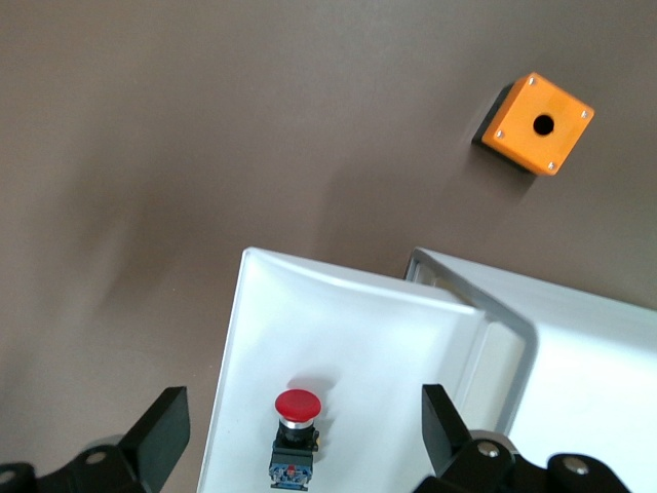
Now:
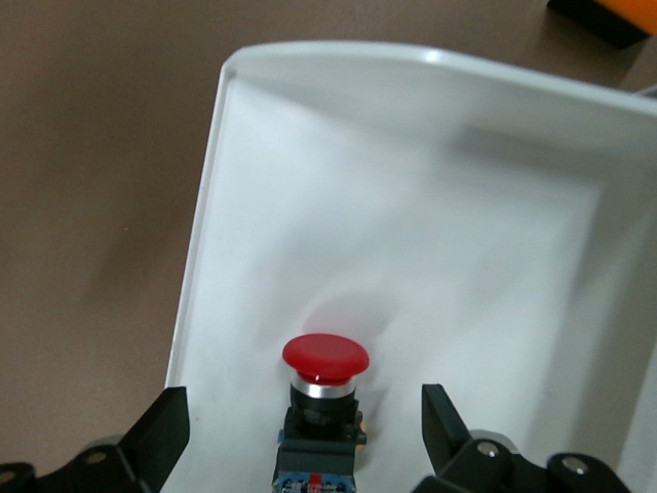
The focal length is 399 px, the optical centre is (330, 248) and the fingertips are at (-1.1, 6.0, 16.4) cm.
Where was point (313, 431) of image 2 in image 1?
[290, 444]
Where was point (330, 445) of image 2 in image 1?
[299, 451]
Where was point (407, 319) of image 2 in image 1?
[346, 382]
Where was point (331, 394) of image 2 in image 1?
[299, 427]
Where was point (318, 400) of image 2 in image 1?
[293, 429]
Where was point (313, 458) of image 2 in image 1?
[290, 457]
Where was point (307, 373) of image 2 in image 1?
[287, 417]
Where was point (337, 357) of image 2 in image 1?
[303, 408]
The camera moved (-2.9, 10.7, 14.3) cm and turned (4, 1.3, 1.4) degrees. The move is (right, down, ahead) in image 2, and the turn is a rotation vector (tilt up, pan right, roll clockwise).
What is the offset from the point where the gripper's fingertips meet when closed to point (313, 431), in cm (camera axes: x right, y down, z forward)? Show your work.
In image 1: (290, 444)
Lens distortion: too large to triangulate
Depth ≈ 17.0 cm
Right of the camera = (x − centre x) × depth ÷ focal length = (313 − 330) × 17.0 ÷ 399 = -0.7 cm
Down from the camera = (y − centre y) × depth ÷ focal length = (431 − 248) × 17.0 ÷ 399 = 7.8 cm
From the fingertips = (right, down, depth) − fingertips = (-0.7, 7.8, 17.0) − (-1.1, 6.0, 16.4) = (0.4, 1.8, 0.6) cm
Would the fingertips close on that exact spot? no
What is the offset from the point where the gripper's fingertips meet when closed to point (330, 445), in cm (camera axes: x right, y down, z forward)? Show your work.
In image 1: (299, 451)
Lens distortion: too large to triangulate
Depth ≈ 16.9 cm
Right of the camera = (x − centre x) × depth ÷ focal length = (330 − 330) × 16.9 ÷ 399 = 0.0 cm
Down from the camera = (y − centre y) × depth ÷ focal length = (445 − 248) × 16.9 ÷ 399 = 8.3 cm
From the fingertips = (right, down, depth) − fingertips = (0.0, 8.3, 16.9) − (-1.1, 6.0, 16.4) = (1.1, 2.3, 0.5) cm
Would the fingertips close on that exact spot? no
